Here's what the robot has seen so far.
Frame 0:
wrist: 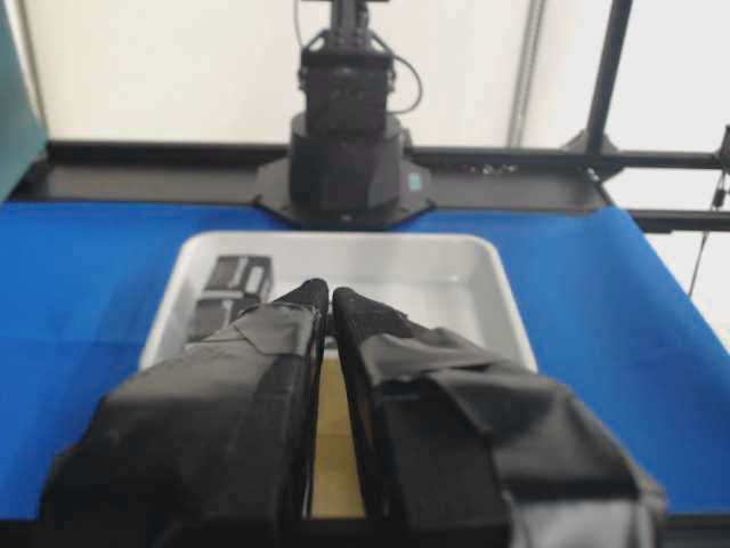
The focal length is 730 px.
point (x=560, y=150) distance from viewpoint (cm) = 93.6
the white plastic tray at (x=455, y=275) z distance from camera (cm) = 67.7
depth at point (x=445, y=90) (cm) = 122.2
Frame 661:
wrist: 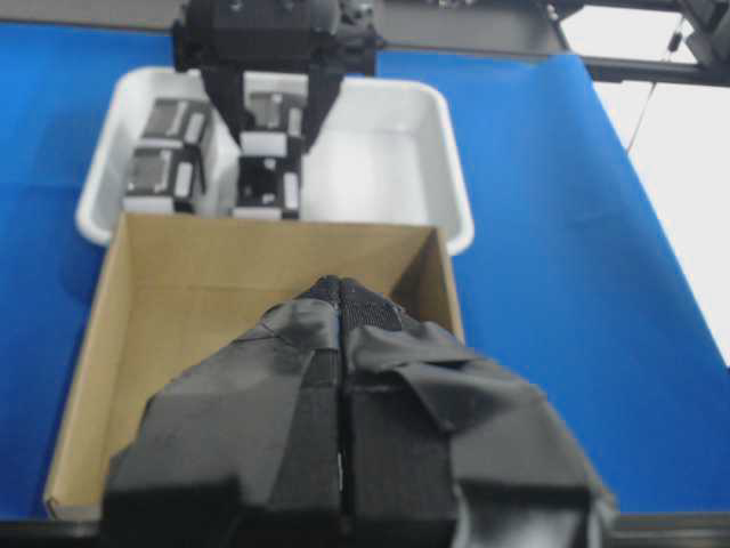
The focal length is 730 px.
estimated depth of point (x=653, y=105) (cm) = 83.7
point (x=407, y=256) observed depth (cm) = 52.4
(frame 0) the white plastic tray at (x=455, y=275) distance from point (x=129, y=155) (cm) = 45.4
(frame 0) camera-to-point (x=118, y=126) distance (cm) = 122.6
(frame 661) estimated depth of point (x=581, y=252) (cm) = 59.1
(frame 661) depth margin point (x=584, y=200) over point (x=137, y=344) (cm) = 14.9
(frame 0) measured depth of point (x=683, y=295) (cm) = 66.2
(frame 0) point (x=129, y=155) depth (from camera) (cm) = 89.5
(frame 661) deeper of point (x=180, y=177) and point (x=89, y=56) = point (x=89, y=56)
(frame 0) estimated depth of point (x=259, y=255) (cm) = 65.7
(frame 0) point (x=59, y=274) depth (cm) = 66.0
